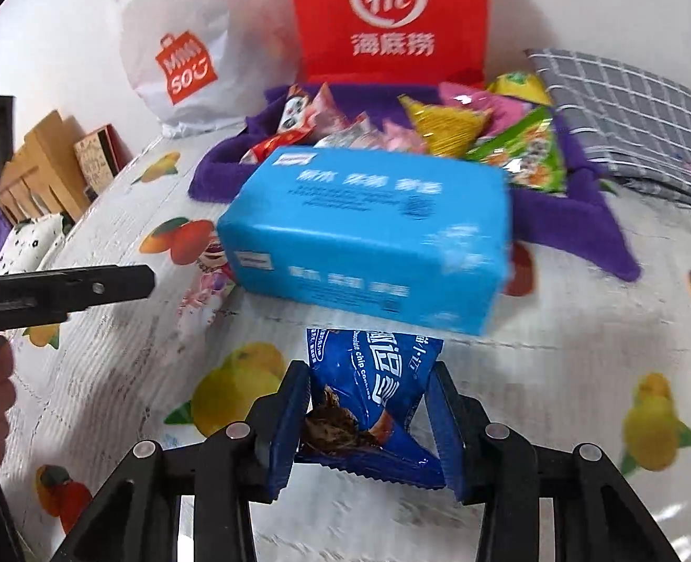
Input: How far does the fruit-print tablecloth near (571, 403) lie from the point of view of this shot in centimeters? Use a full sentence.
Output: The fruit-print tablecloth near (571, 403) is at a depth of 13.2 centimeters.
Input: Would you say the white Miniso bag near (189, 67) or pixel (544, 155) is farther from the camera? Use a full sentence.
Output: Out of the white Miniso bag near (189, 67) and pixel (544, 155), the one further from the camera is the white Miniso bag near (189, 67).
Input: Determine whether the blue tissue pack near (367, 235) is positioned farther from the camera than pixel (594, 268). (Y/N)
Output: N
Input: Is it the case that the blue chocolate-chip cookie packet near (372, 392) lies farther from the camera than pixel (315, 486)? (Y/N)
Output: N
